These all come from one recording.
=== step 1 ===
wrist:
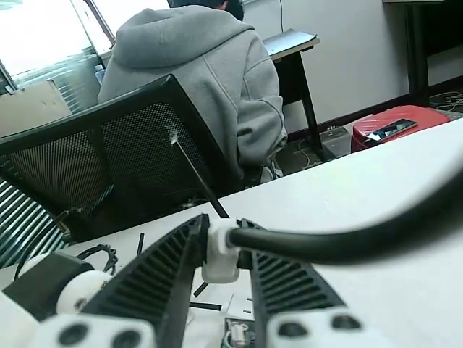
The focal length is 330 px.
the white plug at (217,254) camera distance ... 117 mm
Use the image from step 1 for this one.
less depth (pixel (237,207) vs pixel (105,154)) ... pixel (237,207)
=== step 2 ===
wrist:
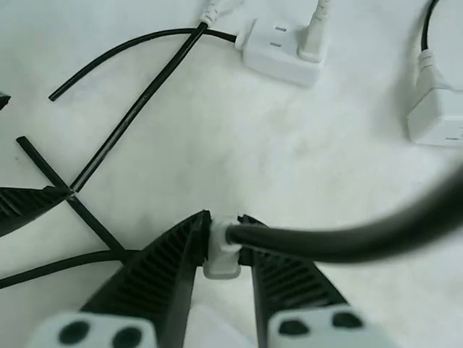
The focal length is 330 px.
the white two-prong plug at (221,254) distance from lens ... 117 mm
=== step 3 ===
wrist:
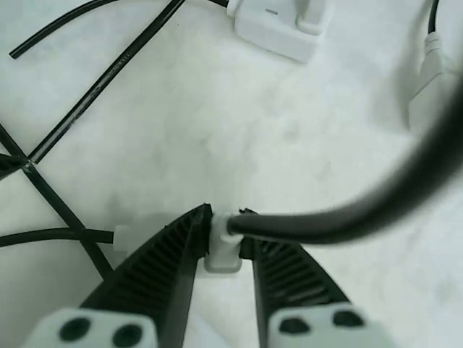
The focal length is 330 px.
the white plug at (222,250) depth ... 120 mm
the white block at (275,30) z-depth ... 168 mm
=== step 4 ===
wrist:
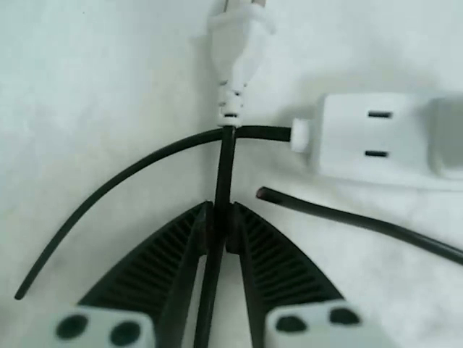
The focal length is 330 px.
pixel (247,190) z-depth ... 131 mm
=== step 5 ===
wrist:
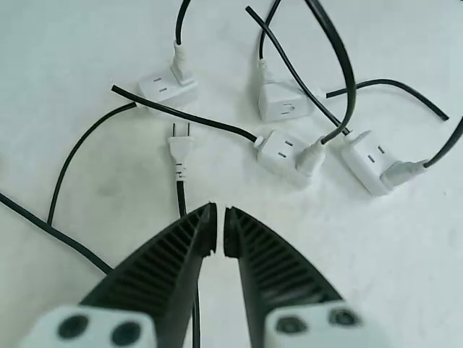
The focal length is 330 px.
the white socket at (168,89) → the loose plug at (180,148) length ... 52 mm
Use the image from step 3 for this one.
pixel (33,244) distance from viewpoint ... 147 mm
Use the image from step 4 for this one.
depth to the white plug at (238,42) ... 130 mm
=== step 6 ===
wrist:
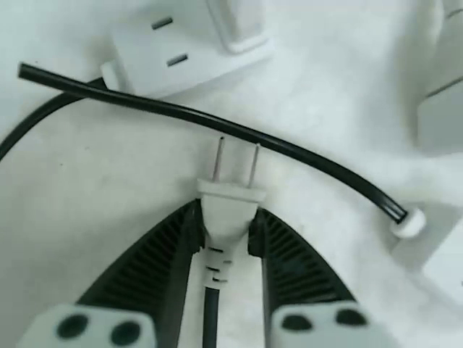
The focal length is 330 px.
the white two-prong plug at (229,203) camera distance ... 123 mm
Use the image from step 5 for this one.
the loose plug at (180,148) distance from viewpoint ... 284 mm
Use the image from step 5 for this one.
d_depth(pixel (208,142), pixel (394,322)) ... 53 mm
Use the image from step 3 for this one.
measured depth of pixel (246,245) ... 115 mm
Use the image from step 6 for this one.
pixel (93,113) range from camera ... 132 mm
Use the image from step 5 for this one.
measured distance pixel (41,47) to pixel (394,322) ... 392 mm
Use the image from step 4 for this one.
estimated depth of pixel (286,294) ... 87 mm
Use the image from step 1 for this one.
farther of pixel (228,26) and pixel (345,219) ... pixel (228,26)
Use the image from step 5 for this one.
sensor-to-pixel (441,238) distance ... 255 mm
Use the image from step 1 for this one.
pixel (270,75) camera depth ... 629 mm
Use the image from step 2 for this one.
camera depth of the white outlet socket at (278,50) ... 188 mm
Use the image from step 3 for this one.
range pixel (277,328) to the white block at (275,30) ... 143 mm
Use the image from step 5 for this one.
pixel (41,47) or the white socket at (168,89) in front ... the white socket at (168,89)
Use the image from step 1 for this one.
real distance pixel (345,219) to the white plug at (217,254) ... 263 mm
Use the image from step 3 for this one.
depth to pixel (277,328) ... 73 mm
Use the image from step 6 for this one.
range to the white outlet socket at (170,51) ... 124 mm
